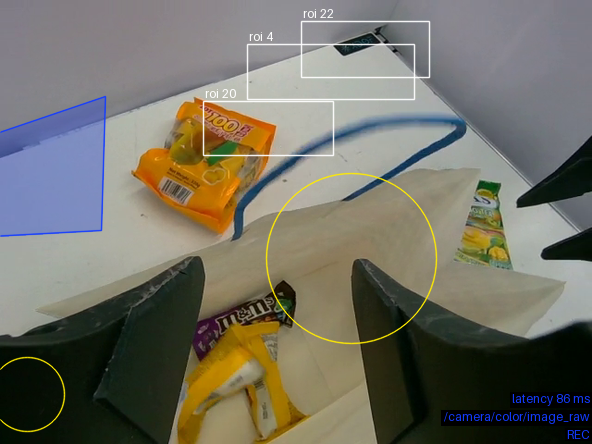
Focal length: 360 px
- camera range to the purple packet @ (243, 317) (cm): 43.4
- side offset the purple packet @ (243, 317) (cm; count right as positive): -5.1
